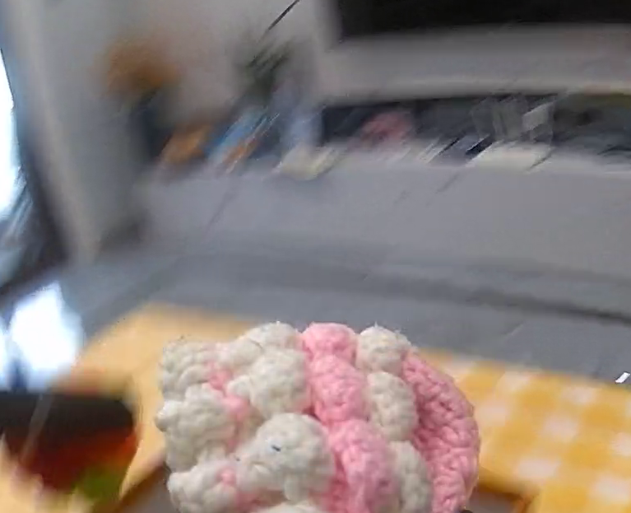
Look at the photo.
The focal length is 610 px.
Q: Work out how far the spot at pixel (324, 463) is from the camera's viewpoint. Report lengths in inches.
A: Depth: 3.9 inches.
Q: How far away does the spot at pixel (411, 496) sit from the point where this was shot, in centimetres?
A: Looks like 9.9 centimetres.
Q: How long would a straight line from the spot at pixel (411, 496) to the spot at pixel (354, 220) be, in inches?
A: Approximately 71.8 inches.
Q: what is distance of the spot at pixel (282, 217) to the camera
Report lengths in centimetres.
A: 208.3 centimetres.
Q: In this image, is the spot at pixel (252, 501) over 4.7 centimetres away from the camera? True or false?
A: True
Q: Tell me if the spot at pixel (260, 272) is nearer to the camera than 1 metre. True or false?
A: False
